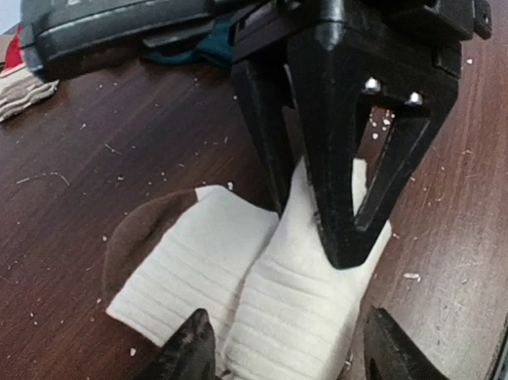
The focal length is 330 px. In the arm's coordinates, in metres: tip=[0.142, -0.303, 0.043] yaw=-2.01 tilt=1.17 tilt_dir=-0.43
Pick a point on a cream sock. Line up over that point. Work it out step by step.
Cream sock: at (297, 312)
Spot straight below the gripper: (288, 324)
Gap right in the image ≈ 0.003 m
Gap up in the image ≈ 0.004 m
Image right, in the arm's axes = (cos(yaw), sin(yaw)) = (cos(-2.01), sin(-2.01)) = (-0.425, -0.905)
Image up, in the arm's axes = (-sin(yaw), cos(yaw)) = (0.905, -0.425)
Move = gap right × image right + gap up × image up = 0.003 × (-0.425, -0.905) + 0.004 × (0.905, -0.425) = (0.002, -0.004) m
Target = tip + move = (0.142, -0.303) + (0.002, -0.004) = (0.144, -0.307) m
Distance to move = √(0.002² + (-0.004)²) = 0.004 m
Already lined up (within 0.02 m)? 0.004 < 0.02, so yes
